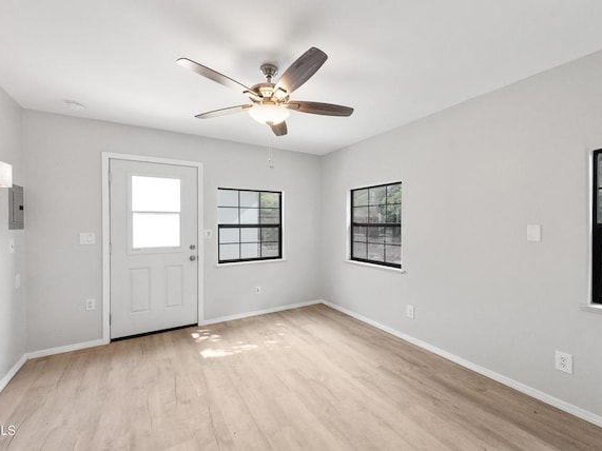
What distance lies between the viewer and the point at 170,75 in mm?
2285

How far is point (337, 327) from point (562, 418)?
7.44 feet

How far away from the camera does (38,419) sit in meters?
2.08

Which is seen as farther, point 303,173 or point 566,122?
point 303,173

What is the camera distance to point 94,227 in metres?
3.29

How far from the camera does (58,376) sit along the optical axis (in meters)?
2.65

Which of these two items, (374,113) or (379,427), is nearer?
(379,427)

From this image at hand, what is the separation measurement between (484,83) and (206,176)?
327 cm

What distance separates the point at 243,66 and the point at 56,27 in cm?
111

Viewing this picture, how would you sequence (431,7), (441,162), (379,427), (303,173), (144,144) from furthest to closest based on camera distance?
(303,173) → (144,144) → (441,162) → (379,427) → (431,7)

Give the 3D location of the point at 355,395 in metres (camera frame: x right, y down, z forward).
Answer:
(0.45, 1.38, 2.30)

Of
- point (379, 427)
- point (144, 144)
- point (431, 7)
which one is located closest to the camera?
point (431, 7)

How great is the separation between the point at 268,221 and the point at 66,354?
2.82 m

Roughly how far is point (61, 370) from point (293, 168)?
366 cm

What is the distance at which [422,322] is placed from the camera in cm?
316

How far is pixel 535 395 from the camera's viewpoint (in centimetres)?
222

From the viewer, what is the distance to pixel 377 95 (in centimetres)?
260

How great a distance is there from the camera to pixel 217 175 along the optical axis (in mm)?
4001

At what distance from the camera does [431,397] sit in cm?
225

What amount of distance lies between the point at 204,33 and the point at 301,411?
2656 mm

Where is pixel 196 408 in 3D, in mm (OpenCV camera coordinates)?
(-783, 1379, 2175)

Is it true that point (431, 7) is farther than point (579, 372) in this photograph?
No

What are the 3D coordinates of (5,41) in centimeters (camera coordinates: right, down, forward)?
(-189, -118, 188)
